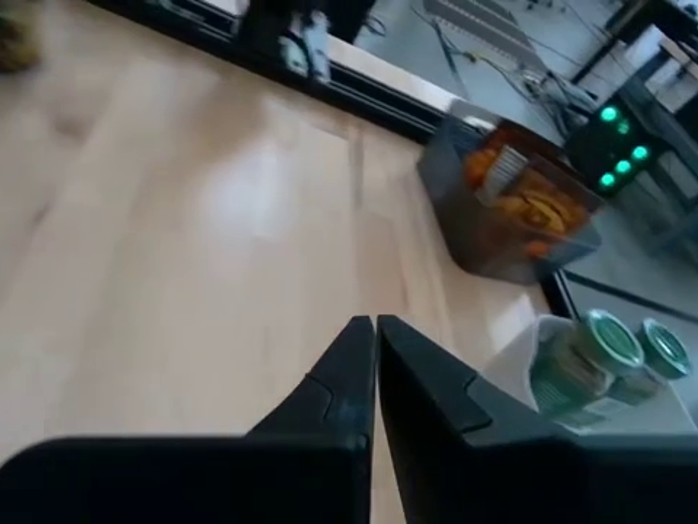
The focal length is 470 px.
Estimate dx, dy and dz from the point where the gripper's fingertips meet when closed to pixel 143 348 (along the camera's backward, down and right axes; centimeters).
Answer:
(-16.8, 3.4, -12.9)

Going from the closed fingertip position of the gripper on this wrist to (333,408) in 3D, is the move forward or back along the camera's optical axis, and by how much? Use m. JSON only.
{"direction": "back", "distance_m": 0.045}

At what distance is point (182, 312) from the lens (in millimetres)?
305

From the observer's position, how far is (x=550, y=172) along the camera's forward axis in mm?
426

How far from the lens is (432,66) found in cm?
337.6

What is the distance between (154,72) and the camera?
1.473ft

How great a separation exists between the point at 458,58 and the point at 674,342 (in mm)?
3837

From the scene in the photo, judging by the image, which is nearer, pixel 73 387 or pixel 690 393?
pixel 73 387

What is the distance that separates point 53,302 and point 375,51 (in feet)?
10.332

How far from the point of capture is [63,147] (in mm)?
338

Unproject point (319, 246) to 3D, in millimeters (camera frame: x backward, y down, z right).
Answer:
(-407, -13, -26)

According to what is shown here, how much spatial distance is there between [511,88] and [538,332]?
3998 millimetres

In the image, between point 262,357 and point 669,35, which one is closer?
point 262,357

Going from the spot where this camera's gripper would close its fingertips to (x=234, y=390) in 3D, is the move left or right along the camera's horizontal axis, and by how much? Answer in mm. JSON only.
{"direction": "left", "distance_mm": 76}

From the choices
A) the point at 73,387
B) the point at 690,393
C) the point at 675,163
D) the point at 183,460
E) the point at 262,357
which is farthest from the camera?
the point at 675,163

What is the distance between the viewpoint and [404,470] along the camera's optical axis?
0.082 m

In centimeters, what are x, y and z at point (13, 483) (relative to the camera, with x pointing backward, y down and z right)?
(-3.4, 1.7, -2.6)

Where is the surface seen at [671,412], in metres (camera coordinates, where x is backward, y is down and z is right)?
(-0.372, 0.115, 0.246)

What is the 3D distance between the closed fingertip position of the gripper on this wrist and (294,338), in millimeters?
233

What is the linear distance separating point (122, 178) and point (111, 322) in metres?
0.126

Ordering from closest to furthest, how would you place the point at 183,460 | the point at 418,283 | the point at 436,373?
the point at 183,460 < the point at 436,373 < the point at 418,283

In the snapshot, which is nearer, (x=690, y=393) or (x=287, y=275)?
(x=287, y=275)

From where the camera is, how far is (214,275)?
1.100 feet

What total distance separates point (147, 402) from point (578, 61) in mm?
5150

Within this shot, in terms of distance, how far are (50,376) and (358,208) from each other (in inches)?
11.93

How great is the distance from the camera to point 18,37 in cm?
33.7

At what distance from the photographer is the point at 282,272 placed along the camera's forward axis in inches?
14.50
